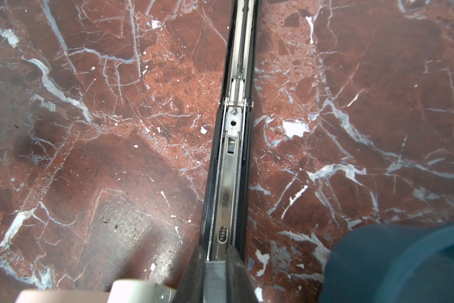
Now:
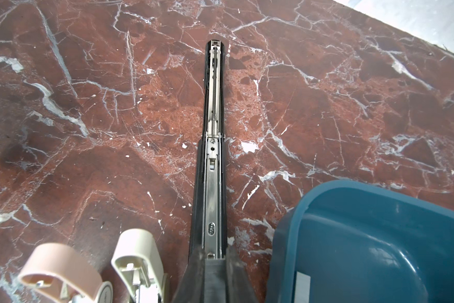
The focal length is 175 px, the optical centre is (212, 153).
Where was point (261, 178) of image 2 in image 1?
[311, 175]
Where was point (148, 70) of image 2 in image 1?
[154, 23]
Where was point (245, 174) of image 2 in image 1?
[287, 170]
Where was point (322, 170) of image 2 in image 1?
[414, 163]
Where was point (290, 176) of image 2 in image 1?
[357, 173]
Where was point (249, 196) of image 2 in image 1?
[291, 200]
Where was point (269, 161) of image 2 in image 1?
[326, 149]
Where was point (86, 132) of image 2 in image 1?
[89, 117]
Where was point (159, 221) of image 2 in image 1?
[176, 228]
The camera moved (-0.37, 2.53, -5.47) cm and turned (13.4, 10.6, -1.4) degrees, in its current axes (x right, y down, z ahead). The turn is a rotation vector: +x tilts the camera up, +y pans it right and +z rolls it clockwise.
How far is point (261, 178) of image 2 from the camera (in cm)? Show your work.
Match in image 1: (311, 175)
Lens distortion: small
Corrected for the turn = (311, 175) rotated by (-13.4, -10.6, 1.4) degrees = (275, 217)
Disparity in y = 217 − 178 = 39 px
Pixels from centre = 217 − 153 = 64 px
Depth = (focal length × move down − pixels from centre × move ahead) ÷ disparity = (175 × 2.53 − 64 × (-5.47)) ÷ 39 = (442.75 − (-350.08)) ÷ 39 = 792.83 ÷ 39 = 20.3 cm
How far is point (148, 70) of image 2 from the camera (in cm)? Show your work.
Match in image 1: (154, 23)
Lens distortion: small, but non-square pixels can throw off triangulation
Depth by eye ≈ 25.2 cm
